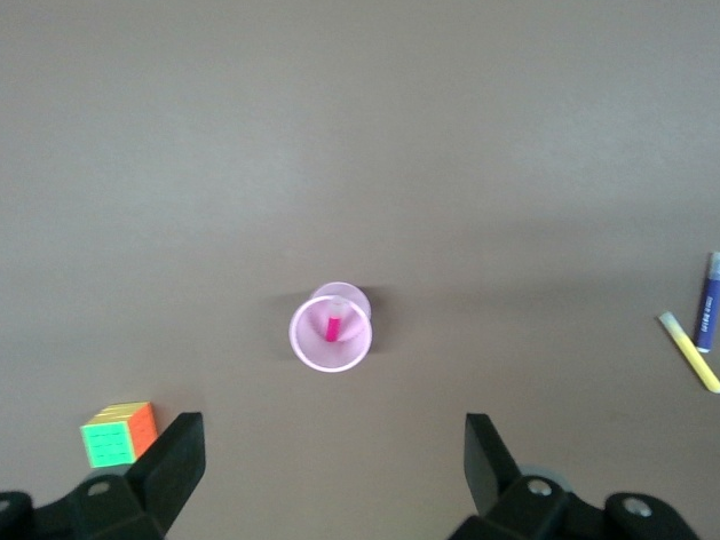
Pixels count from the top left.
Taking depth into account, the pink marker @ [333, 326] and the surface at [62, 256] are 15.0 in apart.
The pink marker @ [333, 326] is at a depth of 22.7 in.
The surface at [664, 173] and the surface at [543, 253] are 7.0 in apart.
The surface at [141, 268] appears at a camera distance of 23.5 in.
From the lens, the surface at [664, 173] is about 21.6 in away.
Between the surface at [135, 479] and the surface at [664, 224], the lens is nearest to the surface at [135, 479].
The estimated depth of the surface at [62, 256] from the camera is 23.6 in.
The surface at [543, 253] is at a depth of 22.5 in.
